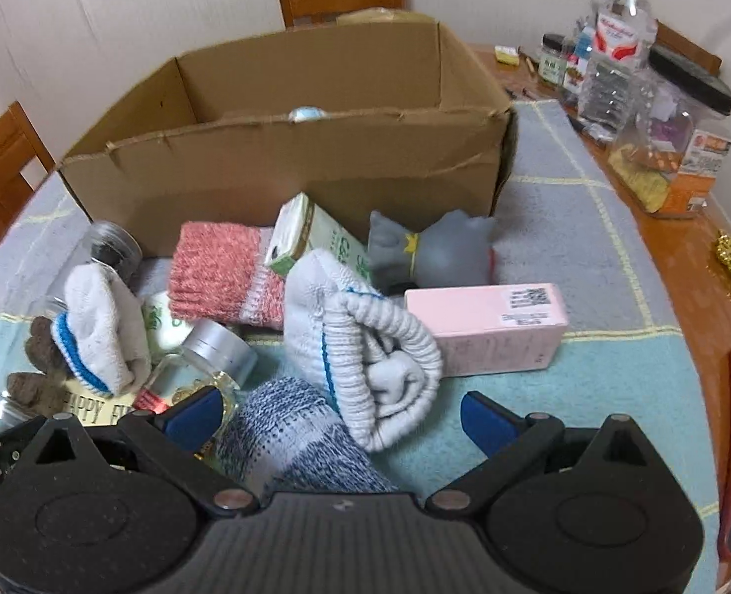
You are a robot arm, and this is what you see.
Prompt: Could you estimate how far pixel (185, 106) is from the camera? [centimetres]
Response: approximately 34.0 centimetres

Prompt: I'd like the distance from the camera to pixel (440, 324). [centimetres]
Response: approximately 16.5 centimetres

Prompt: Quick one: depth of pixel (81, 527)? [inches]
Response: approximately 1.4 inches

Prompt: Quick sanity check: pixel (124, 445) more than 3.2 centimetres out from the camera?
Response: yes

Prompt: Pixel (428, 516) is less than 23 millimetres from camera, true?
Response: no

